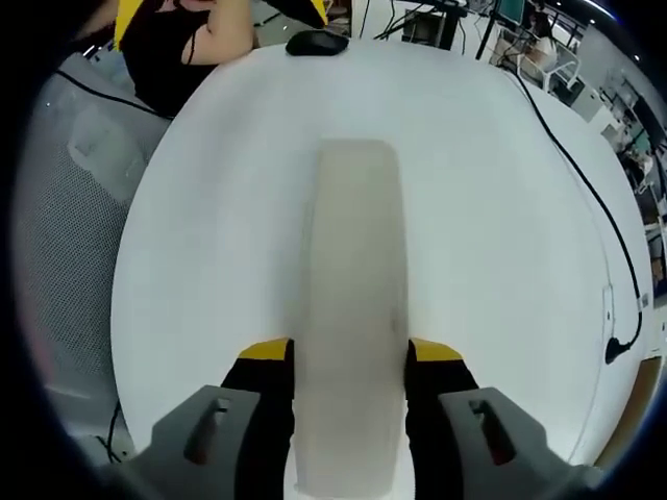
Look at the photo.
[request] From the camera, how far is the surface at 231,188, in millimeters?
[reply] Maybe 160 mm.
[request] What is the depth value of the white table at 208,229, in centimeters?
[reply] Estimated at 14.8 cm.
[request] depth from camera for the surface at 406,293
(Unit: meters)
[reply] It's 0.129 m away.
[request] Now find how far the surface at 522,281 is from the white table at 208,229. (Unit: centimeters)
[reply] About 25.2 cm, straight-line.
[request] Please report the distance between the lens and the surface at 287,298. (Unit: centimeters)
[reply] I'd estimate 13.2 cm.
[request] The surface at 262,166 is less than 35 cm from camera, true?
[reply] Yes
